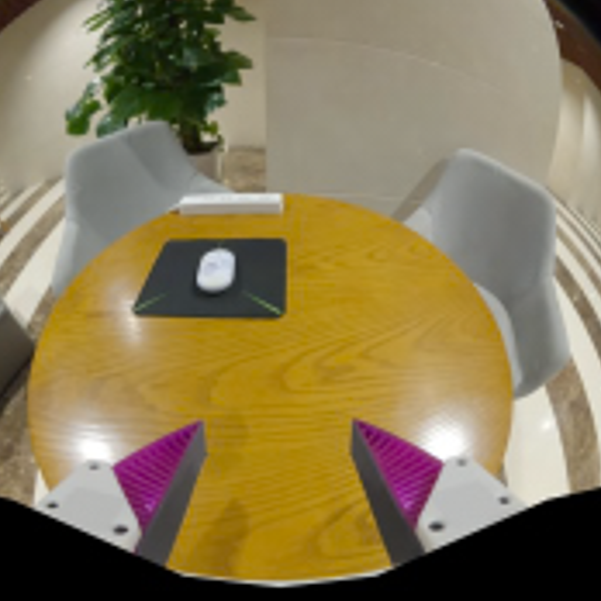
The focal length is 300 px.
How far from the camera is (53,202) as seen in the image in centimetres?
254.9

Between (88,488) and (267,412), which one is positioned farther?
(267,412)

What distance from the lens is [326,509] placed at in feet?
0.867

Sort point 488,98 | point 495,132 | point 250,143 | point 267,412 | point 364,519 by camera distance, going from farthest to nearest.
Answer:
point 250,143, point 495,132, point 488,98, point 267,412, point 364,519

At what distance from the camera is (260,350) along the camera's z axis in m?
0.404

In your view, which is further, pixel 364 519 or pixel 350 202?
pixel 350 202

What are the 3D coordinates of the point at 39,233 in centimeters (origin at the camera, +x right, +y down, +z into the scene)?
(-253.2, -70.8, 205.9)

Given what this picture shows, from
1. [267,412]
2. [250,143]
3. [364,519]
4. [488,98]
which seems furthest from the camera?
[250,143]

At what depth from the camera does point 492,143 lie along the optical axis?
0.974m

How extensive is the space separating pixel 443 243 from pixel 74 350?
1.173 m

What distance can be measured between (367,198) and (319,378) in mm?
976

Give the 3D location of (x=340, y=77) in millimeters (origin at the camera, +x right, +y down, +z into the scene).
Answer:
(148, -755, 807)

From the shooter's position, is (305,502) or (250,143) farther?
(250,143)

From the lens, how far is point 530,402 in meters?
1.230

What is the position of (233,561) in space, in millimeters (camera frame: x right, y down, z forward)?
(-63, 266, 214)

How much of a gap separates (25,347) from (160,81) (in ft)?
5.225

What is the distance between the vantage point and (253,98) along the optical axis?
3048mm

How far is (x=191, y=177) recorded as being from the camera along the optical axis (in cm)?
112.5

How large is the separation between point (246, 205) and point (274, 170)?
0.496 meters

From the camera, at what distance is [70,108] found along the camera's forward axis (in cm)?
98.2

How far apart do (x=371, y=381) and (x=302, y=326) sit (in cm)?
12.8

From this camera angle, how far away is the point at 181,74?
1219 millimetres

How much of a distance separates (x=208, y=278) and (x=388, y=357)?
296mm
